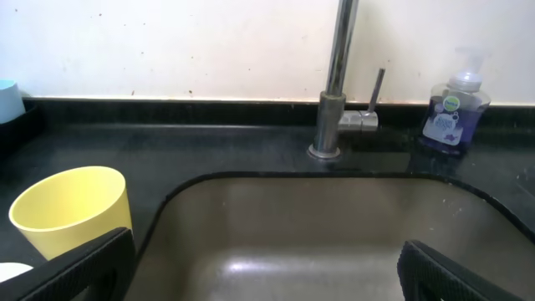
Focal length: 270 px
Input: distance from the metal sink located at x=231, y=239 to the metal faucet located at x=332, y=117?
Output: 24.8cm
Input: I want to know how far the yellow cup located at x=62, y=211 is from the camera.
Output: 23.3cm
